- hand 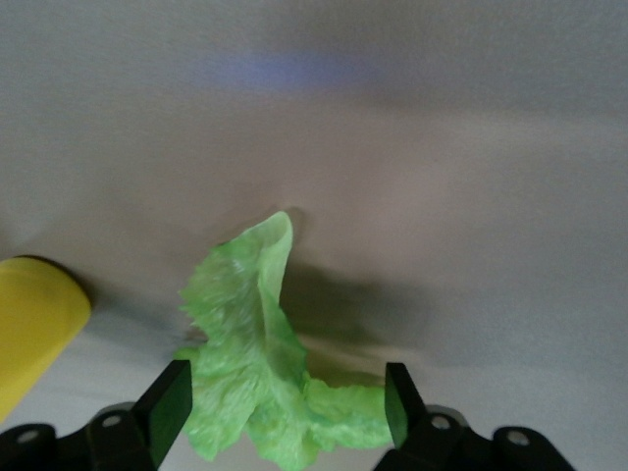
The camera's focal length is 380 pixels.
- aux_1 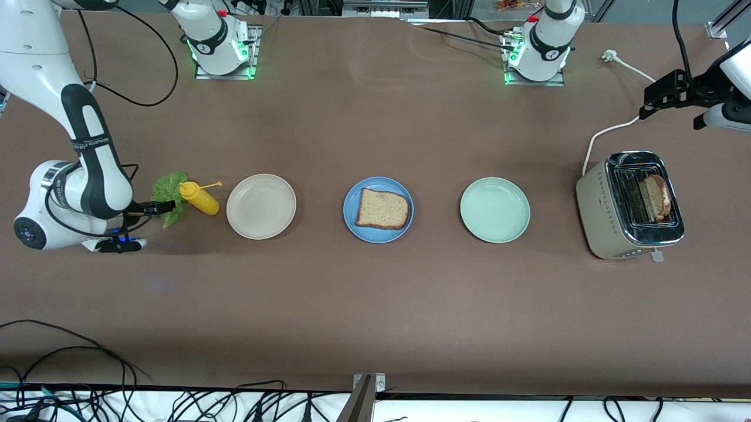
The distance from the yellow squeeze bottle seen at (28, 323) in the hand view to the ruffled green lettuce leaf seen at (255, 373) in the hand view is 98 mm.
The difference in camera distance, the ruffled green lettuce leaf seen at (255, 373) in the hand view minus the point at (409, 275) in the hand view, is 24 mm.
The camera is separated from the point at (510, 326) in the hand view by 157 mm.
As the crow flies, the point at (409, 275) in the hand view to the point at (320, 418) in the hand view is 78 mm.
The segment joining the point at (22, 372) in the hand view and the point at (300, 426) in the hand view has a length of 128 mm.
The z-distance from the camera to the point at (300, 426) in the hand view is 199 mm.
